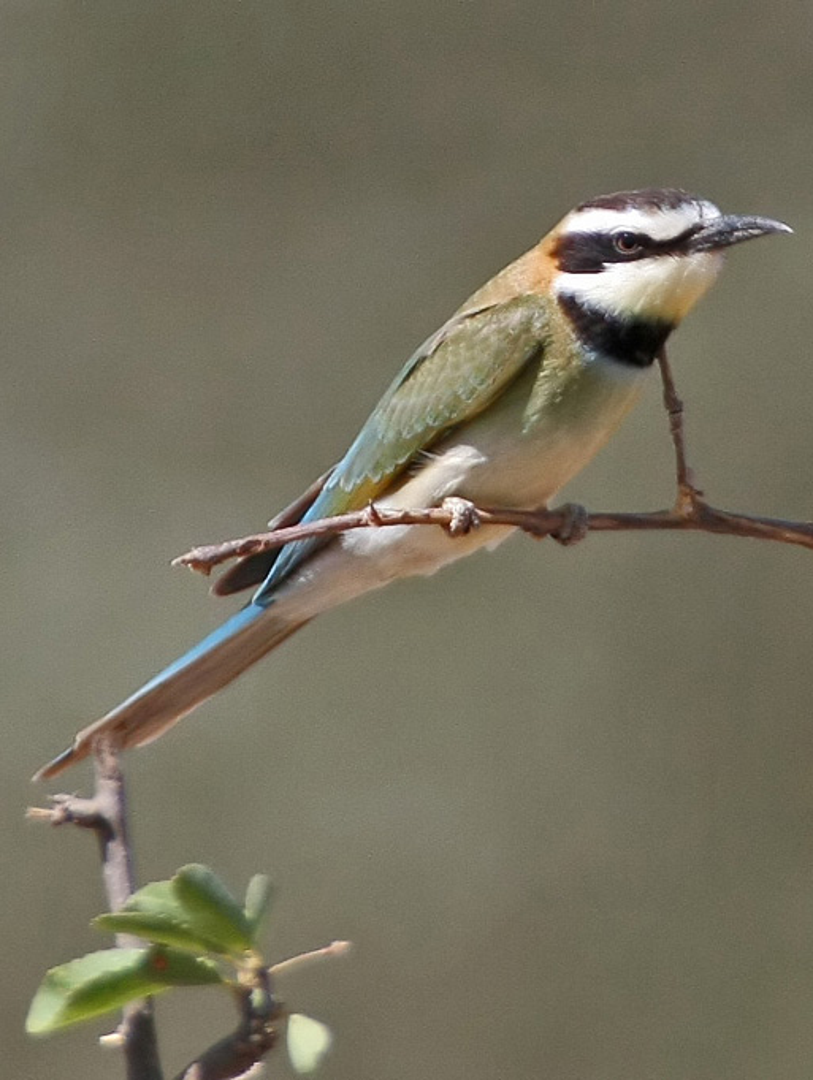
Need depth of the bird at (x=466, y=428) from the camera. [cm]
52.8
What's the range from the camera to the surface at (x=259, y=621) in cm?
53.7
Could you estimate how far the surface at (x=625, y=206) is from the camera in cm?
51.1
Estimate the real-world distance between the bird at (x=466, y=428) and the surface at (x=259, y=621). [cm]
6.2
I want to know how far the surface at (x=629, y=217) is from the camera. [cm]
51.1
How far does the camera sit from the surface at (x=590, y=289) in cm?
52.0
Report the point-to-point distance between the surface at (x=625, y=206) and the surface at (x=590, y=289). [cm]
2.0
